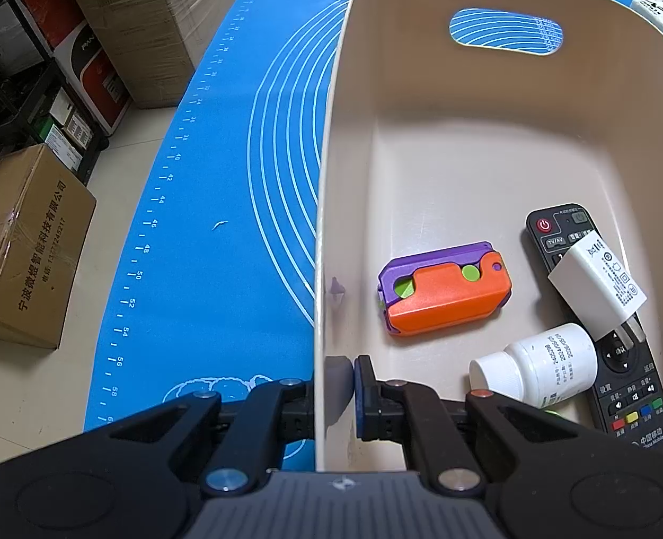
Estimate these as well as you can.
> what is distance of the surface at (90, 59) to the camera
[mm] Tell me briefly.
About 779 millimetres from the camera.
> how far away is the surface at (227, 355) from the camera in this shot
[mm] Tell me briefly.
220 millimetres from the camera.
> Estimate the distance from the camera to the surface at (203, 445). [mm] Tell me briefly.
Roughly 76 millimetres from the viewpoint.
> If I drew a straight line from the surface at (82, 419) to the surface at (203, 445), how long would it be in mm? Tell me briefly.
I get 789 millimetres.
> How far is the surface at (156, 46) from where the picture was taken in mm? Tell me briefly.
The camera is 779 millimetres from the surface at (156, 46).
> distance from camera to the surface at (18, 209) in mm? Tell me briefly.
About 601 millimetres.
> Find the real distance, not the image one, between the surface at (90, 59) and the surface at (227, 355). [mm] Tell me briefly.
About 992 millimetres apart.
